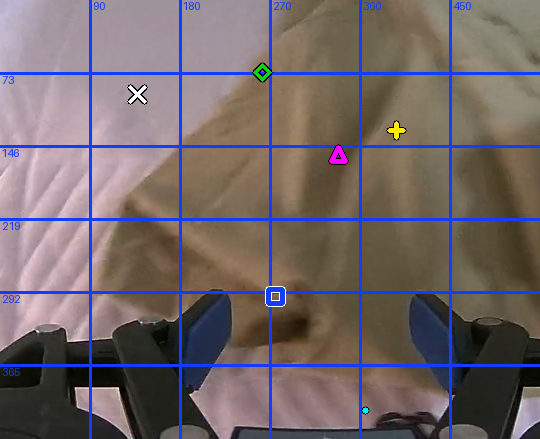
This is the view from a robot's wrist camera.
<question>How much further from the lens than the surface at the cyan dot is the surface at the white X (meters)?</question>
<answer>0.063</answer>
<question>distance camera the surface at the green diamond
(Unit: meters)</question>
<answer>0.306</answer>
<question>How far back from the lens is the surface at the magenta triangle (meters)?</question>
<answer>0.261</answer>
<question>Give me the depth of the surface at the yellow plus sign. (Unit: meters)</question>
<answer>0.259</answer>
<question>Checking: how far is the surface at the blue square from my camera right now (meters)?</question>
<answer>0.225</answer>
